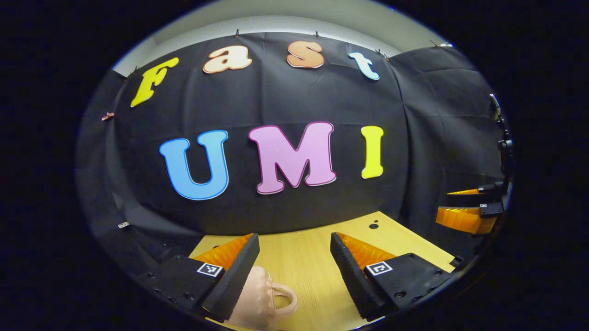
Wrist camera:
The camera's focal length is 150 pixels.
the point at (366,188) depth beyond the wooden table at (303,275):
321 millimetres
the point at (395,101) depth beyond the point at (296,123):
102 millimetres
the point at (307,127) distance from viewpoint:
625 millimetres
depth reading for the point at (244,175):
613 millimetres
the point at (285,208) distance from viewpoint:
696 millimetres
camera-to-point at (263,61) distance:
527 millimetres
